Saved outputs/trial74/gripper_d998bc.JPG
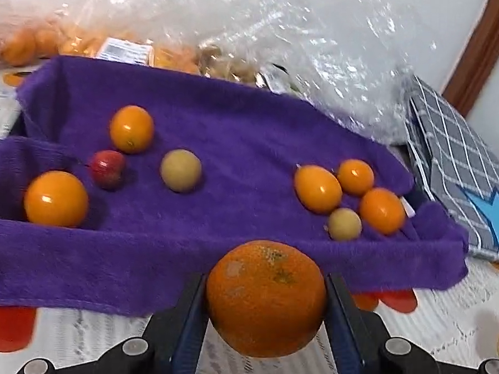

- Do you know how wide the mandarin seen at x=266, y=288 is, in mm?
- roughly 38 mm
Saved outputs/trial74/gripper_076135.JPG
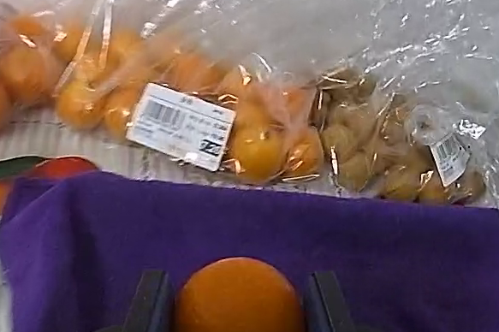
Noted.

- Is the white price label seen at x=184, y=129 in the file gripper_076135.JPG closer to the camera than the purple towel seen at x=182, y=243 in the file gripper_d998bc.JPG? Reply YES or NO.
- NO
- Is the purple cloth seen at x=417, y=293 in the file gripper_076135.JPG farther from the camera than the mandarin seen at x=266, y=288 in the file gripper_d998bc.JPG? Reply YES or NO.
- YES
